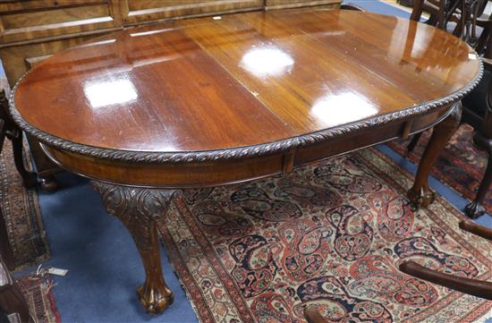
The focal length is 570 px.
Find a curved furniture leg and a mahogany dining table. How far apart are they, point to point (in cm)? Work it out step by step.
Curved furniture leg: at (142, 235), depth ≈ 212.3 cm
Mahogany dining table: at (239, 106), depth ≈ 206.3 cm
Offset in the image plane ≈ 59.2 cm
Depth offset = 212.3 - 206.3 = 6.0 cm
Straight-line distance = sqrt(offset in the image plane^2 + depth offset^2) = sqrt(59.2^2 + 6.0^2) = 59.5 cm
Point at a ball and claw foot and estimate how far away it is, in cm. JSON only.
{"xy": [155, 299], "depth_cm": 237.7}
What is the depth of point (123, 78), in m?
2.21
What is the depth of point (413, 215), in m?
3.01
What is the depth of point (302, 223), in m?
2.92
